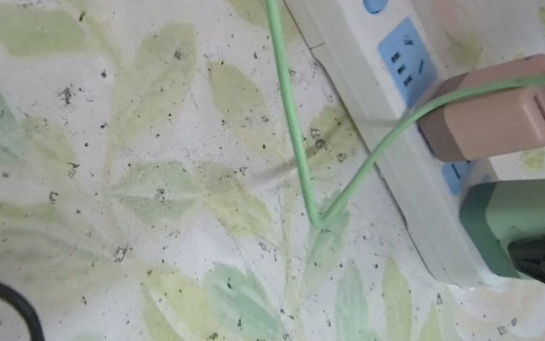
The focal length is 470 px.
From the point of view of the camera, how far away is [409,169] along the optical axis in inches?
10.12

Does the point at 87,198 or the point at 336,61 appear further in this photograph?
the point at 336,61

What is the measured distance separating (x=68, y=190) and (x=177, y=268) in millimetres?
52

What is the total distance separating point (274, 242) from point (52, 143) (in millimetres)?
107

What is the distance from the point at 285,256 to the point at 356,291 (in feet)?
0.155

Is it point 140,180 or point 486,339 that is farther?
point 486,339

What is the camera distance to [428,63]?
0.856ft

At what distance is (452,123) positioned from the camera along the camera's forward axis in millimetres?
236

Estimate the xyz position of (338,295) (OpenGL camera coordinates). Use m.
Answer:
(0.028, -0.054, -0.242)

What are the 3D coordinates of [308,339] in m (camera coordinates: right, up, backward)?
(0.013, -0.069, -0.227)

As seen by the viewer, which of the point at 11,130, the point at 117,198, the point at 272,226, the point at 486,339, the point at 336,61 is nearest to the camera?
the point at 11,130

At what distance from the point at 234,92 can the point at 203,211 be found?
0.053 m

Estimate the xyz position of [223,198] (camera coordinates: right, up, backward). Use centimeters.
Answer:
(-2.3, -1.0, -20.4)

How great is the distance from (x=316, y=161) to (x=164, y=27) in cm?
9.7

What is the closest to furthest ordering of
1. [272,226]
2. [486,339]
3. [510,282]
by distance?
[272,226] → [486,339] → [510,282]

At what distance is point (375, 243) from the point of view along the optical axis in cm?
26.4

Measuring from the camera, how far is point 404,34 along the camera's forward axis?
0.251 metres

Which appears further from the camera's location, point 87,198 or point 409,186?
point 409,186

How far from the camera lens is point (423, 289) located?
28.4 cm

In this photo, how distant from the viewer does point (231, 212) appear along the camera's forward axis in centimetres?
20.6

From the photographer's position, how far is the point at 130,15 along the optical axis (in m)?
0.183

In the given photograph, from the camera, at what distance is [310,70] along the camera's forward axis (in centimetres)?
24.6

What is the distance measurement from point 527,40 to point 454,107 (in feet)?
0.692
